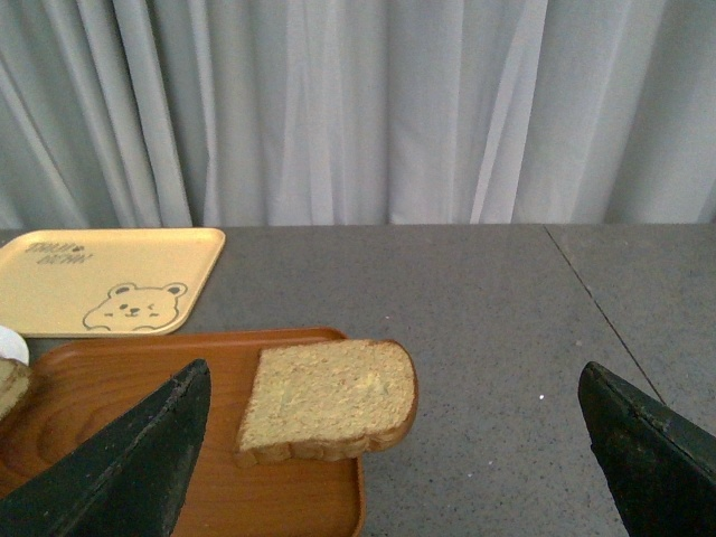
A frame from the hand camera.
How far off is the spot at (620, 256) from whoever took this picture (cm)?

60.4 cm

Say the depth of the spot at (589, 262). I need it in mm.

590 mm

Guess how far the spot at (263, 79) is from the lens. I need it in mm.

561 mm

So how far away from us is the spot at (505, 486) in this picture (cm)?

33.4 cm

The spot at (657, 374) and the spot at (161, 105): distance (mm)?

647 mm

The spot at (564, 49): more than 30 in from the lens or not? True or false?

false

